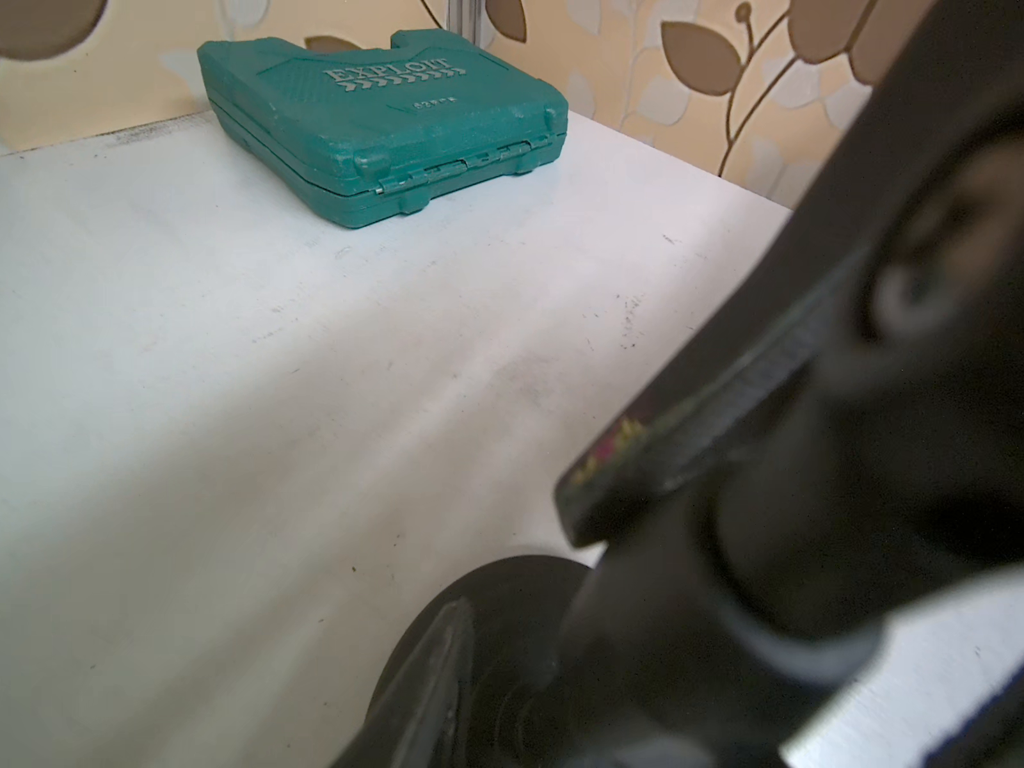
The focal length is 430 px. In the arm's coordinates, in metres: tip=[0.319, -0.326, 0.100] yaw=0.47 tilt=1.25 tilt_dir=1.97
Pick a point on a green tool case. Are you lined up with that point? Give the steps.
Green tool case: pixel (381, 120)
Spot straight below the gripper: (562, 626)
Offset right in the picture ≈ -0.124 m
Offset up in the picture ≈ 0.302 m
Picture right, in the arm's axes = (cos(yaw), sin(yaw)) = (cos(0.47), sin(0.47)) = (0.892, 0.453)
Picture up, in the arm's axes = (-sin(yaw), cos(yaw)) = (-0.453, 0.892)
Move = offset right × picture right + offset up × picture up = -0.124 × (0.892, 0.453) + 0.302 × (-0.453, 0.892) = (-0.247, 0.213) m
New position = tip + move = (0.319, -0.326) + (-0.247, 0.213) = (0.072, -0.113) m
Distance to move = √((-0.247)² + 0.213²) = 0.326 m
Lined up (within 0.02 m)? 0.326 ≥ 0.02, so no
